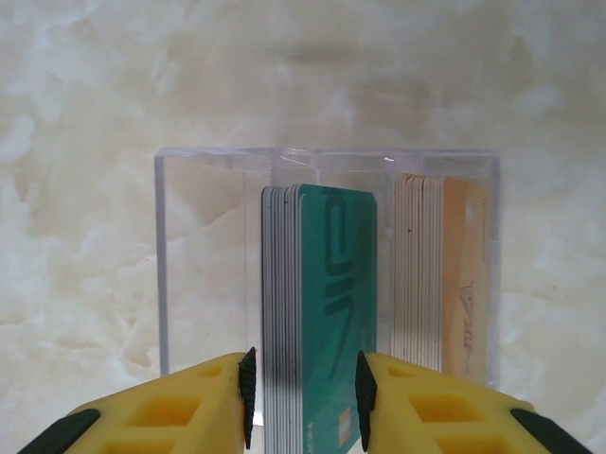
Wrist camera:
What is the direct line distance between the spot at (106, 175) and the spot at (568, 161) (mm)? Leave out the unit.
=> 204
How far from the camera would you say the spot at (0, 116) is (mm)? Leave out the unit.
=> 181
Based on this photo, what's the distance between the spot at (62, 22) and the spot at (494, 217) (mm)? Leave out the unit.
=> 217
Would you say the spot at (398, 388) or the spot at (62, 22) is farther from the camera?
=> spot at (62, 22)
Quick one: depth of the spot at (106, 175) (mm)? Leave out the unit.
=> 176
distance the spot at (0, 116) and the spot at (398, 388)
Give it in mm. Leave out the unit.
=> 218
